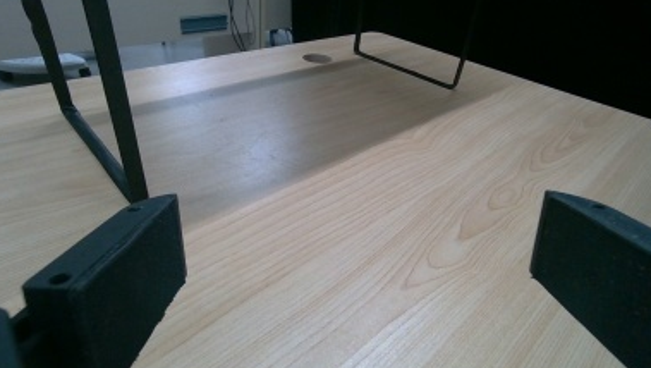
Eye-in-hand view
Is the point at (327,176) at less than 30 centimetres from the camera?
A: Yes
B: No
B: No
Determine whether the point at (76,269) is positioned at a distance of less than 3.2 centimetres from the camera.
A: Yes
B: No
B: No
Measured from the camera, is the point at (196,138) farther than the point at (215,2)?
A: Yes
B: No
B: No
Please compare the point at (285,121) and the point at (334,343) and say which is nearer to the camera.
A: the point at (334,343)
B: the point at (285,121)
A: the point at (334,343)
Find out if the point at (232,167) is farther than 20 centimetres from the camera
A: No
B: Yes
B: Yes
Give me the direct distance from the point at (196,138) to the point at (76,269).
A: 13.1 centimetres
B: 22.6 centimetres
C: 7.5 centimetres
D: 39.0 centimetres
D: 39.0 centimetres
